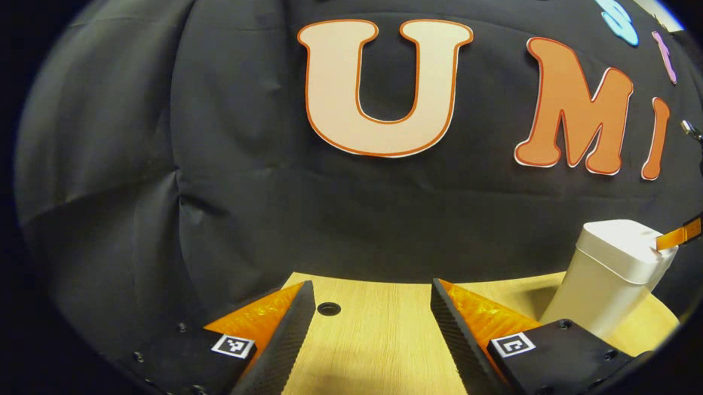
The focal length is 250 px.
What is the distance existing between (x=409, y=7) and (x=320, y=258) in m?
0.72

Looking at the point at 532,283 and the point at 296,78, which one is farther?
the point at 532,283

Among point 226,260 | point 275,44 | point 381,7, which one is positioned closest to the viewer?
point 381,7

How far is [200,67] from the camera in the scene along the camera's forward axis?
1.073 ft

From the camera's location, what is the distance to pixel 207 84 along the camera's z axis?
1.164ft

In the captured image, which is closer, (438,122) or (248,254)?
(438,122)

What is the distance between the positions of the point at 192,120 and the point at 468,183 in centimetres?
57.7

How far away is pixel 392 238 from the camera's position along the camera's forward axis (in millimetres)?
574

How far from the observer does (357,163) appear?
1.636 ft

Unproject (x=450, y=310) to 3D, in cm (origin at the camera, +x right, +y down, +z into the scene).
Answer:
(4.9, 6.7, 10.5)

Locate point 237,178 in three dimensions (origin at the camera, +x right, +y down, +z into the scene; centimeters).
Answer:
(-24.0, -4.2, 46.8)

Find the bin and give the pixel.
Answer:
(607,277)

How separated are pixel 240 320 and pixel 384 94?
454mm

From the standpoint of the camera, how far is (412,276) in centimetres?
62.6

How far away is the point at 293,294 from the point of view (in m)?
0.14

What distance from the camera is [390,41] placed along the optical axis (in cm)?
36.9

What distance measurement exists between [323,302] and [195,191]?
1.479 ft

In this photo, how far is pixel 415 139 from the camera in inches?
17.57
